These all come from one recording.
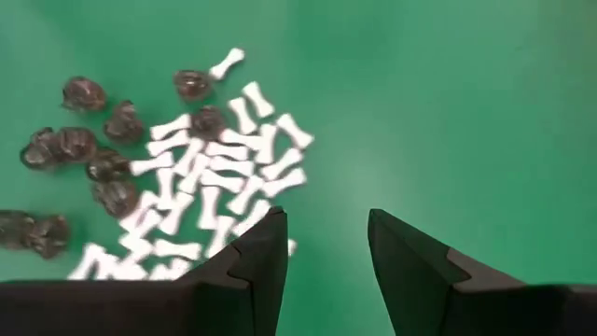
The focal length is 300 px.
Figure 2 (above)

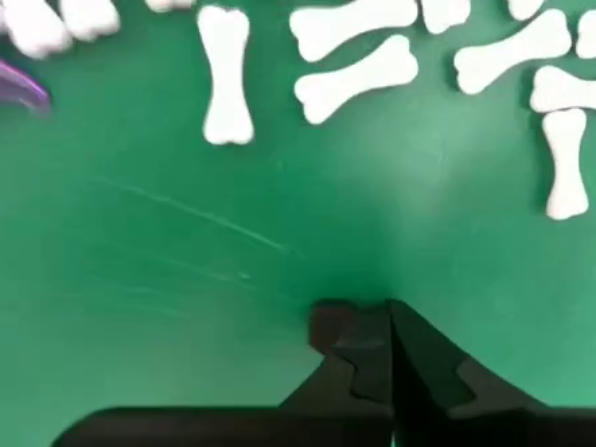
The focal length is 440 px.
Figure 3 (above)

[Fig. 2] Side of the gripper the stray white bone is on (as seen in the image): left
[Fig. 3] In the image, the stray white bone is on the right.
